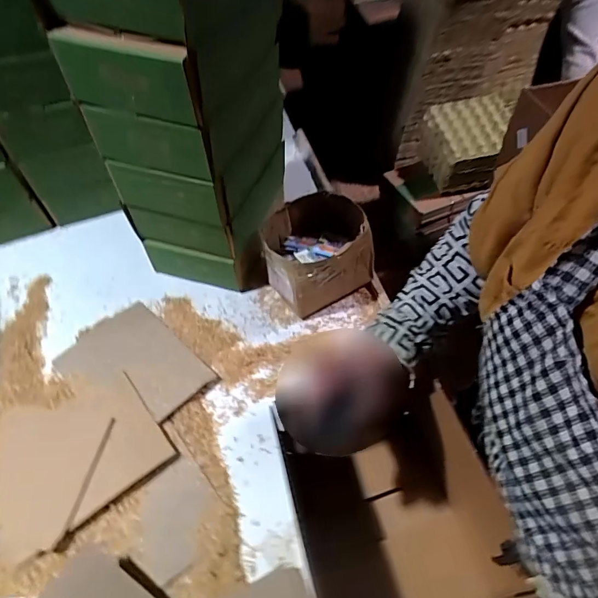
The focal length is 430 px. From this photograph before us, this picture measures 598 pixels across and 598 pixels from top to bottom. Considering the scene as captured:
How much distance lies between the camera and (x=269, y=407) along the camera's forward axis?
27.13 inches

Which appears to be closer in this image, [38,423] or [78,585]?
[78,585]

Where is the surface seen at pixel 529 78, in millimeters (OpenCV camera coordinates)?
(1046, -999, 1964)

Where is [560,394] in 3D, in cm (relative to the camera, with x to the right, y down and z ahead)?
(17.0, 6.2, 28.2)

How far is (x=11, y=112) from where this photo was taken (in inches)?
29.75

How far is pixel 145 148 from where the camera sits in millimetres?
619

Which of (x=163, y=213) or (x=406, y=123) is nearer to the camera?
(x=163, y=213)

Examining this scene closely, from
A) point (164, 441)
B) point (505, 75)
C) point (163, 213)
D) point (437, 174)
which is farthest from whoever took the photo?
point (505, 75)

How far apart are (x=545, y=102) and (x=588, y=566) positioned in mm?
1329

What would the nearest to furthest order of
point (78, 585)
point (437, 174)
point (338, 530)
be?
point (78, 585) < point (338, 530) < point (437, 174)

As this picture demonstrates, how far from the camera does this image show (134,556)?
1.858 ft

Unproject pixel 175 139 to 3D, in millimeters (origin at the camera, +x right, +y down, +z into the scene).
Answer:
(-168, -217, 591)

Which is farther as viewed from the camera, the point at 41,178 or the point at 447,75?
the point at 447,75

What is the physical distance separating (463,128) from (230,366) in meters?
1.36

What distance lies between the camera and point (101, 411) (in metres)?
0.67

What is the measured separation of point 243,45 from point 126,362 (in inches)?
21.48

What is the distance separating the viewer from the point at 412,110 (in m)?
1.89

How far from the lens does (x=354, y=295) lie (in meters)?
0.81

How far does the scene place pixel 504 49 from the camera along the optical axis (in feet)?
5.95

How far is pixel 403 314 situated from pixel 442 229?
130.1cm

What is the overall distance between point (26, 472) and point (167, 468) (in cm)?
20.1

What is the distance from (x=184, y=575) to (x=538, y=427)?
19.05 inches

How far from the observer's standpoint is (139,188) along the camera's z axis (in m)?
0.68
